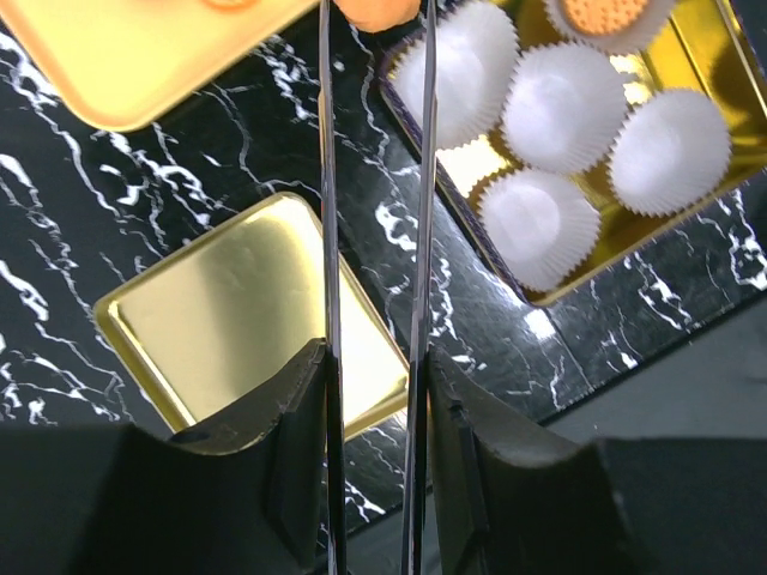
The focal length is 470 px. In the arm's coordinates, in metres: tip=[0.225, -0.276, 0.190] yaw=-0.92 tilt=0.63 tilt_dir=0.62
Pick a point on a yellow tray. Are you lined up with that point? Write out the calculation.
Yellow tray: at (121, 60)
Where the gripper would land if lowered straight down: (377, 259)
Error right in the image: about -0.160 m
Error up in the image: about 0.126 m
Image right, in the arm's axes = (cos(yaw), sin(yaw)) = (cos(-0.92), sin(-0.92)) = (0.606, -0.796)
Image up, in the arm's axes = (-sin(yaw), cos(yaw)) = (0.796, 0.606)
Move = error right * image right + error up * image up = -0.160 * (0.606, -0.796) + 0.126 * (0.796, 0.606) = (0.003, 0.204) m
Goal = tip + move = (0.225, -0.276) + (0.003, 0.204) = (0.228, -0.072) m
Length of the move = sqrt(0.003^2 + 0.204^2) = 0.204 m
Lined up (within 0.02 m)? 0.204 >= 0.02, so no
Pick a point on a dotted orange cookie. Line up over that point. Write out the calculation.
Dotted orange cookie: at (608, 20)
Where the gripper would land if lowered straight down: (377, 259)
Error right in the image: about 0.132 m
Error up in the image: about 0.146 m
Image right, in the arm's axes = (cos(yaw), sin(yaw)) = (cos(-0.92), sin(-0.92)) = (0.606, -0.796)
Image up, in the arm's axes = (-sin(yaw), cos(yaw)) = (0.796, 0.606)
Move = error right * image right + error up * image up = 0.132 * (0.606, -0.796) + 0.146 * (0.796, 0.606) = (0.196, -0.017) m
Goal = tip + move = (0.225, -0.276) + (0.196, -0.017) = (0.421, -0.293) m
Length of the move = sqrt(0.196^2 + (-0.017)^2) = 0.197 m
Lined up to begin with (within 0.02 m)? 0.197 >= 0.02, so no
